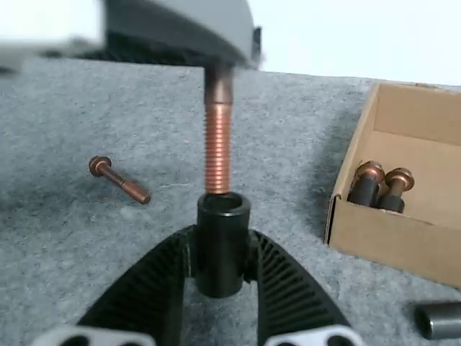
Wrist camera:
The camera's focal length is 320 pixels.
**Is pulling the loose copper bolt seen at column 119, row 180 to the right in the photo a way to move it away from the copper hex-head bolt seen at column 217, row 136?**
No.

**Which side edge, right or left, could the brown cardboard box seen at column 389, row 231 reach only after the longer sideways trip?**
Left.

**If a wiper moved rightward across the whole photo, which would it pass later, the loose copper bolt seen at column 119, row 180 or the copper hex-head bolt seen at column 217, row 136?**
The copper hex-head bolt.

